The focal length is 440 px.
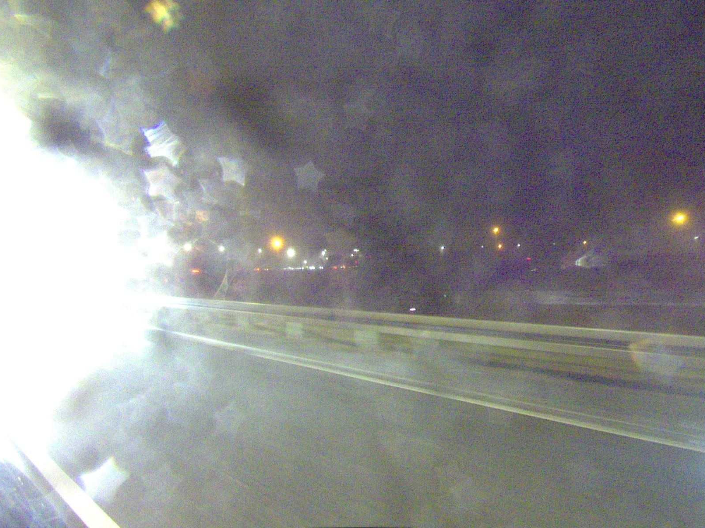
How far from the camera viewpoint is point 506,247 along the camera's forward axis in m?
11.1

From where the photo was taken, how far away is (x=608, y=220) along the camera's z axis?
11.6 metres

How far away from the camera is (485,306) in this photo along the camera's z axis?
32.6ft

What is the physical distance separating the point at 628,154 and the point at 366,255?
13.1 meters

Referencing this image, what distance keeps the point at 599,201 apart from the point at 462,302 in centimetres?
518

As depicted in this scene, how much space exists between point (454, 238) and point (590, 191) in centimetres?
349

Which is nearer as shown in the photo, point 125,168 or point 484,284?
point 484,284

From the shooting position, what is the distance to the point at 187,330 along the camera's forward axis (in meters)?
10.7

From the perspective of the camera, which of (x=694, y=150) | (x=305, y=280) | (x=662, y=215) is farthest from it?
(x=305, y=280)

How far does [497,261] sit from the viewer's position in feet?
35.6

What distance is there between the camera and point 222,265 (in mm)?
20395

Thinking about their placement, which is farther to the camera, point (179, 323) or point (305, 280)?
point (305, 280)

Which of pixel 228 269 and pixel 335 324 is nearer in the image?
pixel 335 324

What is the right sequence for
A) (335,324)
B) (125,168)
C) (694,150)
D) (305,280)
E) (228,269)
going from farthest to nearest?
(228,269)
(125,168)
(305,280)
(694,150)
(335,324)

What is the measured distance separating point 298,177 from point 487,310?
19.1ft

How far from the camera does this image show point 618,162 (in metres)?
10.3

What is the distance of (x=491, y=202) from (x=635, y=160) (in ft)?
11.1

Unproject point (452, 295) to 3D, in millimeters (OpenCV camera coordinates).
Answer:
(2784, 840, 12172)

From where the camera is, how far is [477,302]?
1011cm

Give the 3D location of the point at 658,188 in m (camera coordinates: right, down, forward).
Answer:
(6.78, -1.64, 9.57)

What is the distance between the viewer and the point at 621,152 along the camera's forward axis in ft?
33.6

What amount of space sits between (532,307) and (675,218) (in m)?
3.85

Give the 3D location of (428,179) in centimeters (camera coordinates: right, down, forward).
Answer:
(254, -275, 1459)
